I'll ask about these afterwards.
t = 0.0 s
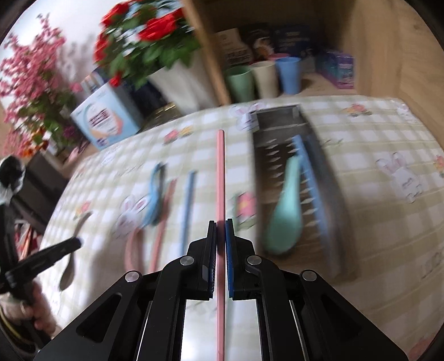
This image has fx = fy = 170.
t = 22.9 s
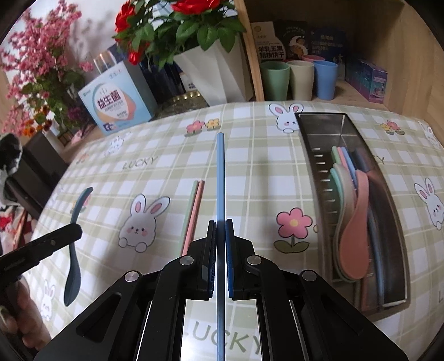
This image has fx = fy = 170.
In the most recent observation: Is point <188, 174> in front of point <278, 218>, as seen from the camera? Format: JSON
{"estimate": false}
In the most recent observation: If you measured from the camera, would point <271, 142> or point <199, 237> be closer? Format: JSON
{"estimate": "point <199, 237>"}
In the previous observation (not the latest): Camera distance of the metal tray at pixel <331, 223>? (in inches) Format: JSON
{"estimate_in": 6.8}
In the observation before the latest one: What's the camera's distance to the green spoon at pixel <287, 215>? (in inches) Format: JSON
{"estimate_in": 7.3}
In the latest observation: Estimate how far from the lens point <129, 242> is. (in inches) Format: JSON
{"estimate_in": 8.3}
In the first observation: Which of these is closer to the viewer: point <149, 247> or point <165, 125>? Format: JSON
{"estimate": "point <149, 247>"}
